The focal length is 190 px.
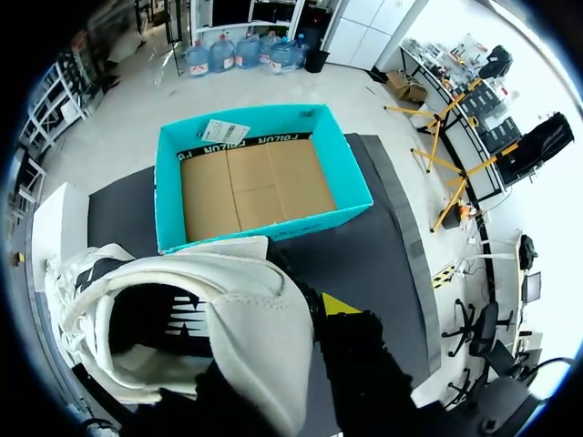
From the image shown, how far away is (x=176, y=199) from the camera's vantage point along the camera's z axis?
1.193 ft

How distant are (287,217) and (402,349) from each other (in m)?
0.540

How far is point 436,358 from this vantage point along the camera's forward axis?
0.470 metres

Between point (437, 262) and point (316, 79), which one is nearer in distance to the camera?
point (437, 262)

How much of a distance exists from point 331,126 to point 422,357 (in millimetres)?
793

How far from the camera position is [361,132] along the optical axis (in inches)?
66.71

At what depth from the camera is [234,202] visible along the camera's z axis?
0.448 metres

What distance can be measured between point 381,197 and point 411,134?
6.713 ft

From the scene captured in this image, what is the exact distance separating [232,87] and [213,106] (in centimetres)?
34.7

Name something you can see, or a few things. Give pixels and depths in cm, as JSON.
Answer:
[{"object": "teal shoebox", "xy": [264, 229], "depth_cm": 30.2}]

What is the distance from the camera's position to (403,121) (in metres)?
1.983

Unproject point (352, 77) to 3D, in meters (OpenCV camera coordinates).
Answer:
(0.660, -2.025, 2.020)

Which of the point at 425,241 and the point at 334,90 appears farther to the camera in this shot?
the point at 334,90

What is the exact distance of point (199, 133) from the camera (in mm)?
370

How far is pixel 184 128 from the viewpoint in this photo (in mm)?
332

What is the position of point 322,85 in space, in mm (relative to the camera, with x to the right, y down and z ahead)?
(195, -1617, 1794)

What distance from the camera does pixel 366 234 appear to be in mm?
516

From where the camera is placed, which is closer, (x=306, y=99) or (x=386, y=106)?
(x=306, y=99)
